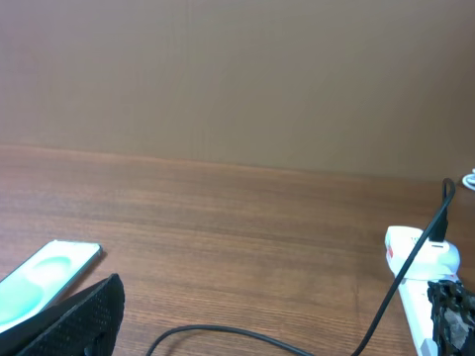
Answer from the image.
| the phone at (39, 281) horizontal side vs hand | left |
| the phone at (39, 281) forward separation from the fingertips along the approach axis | 7.2 inches |
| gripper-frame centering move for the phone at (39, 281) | left: 9.9 inches and down: 6.5 inches |
